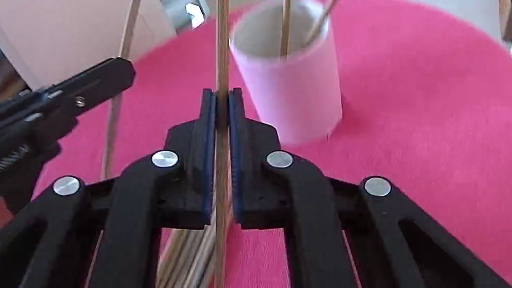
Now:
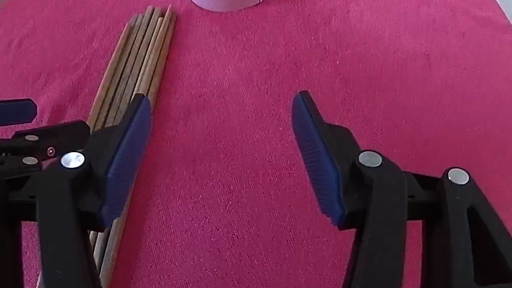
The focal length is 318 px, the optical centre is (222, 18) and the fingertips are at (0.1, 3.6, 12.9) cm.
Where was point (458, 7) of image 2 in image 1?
[511, 127]
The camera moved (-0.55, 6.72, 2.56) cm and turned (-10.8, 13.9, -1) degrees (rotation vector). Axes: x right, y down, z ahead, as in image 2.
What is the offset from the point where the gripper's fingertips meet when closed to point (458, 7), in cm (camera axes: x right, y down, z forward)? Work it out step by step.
In image 1: (511, 127)
Lens distortion: too large to triangulate
Depth by eye ≈ 22.4 cm
Right of the camera ≈ 20.9 cm
Down from the camera ≈ -1.0 cm
From the fingertips = (right, down, depth) - fingertips = (20.9, -1.0, 22.4) - (0.1, 3.6, 12.9) = (20.8, -4.6, 9.5) cm
Is that point where the fingertips would close? no
